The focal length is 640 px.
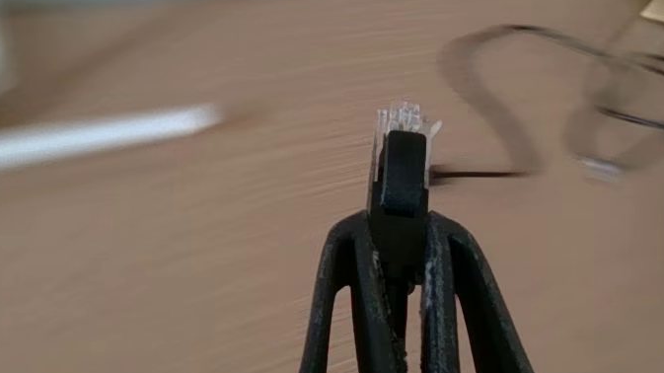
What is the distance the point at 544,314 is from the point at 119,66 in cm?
30.0

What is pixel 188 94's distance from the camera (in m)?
0.415

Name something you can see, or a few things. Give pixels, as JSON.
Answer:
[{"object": "ethernet cable", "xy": [400, 157]}]

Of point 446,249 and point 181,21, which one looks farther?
point 181,21

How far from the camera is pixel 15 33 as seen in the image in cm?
41.4

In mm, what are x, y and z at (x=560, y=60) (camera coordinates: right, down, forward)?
(185, -100, 531)

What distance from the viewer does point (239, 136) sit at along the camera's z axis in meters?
0.401

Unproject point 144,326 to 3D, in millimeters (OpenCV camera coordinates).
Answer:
(-90, 67, 306)

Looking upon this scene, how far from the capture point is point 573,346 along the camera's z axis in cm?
35.4

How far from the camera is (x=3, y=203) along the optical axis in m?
0.333

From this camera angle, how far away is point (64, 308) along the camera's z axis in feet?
0.992

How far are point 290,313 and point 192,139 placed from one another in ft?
0.420

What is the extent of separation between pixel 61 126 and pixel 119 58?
68 millimetres

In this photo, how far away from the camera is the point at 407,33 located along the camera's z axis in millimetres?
506

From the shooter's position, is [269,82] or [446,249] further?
[269,82]

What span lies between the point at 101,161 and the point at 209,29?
140 millimetres

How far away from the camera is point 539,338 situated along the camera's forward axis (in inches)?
13.83

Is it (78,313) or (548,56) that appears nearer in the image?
(78,313)
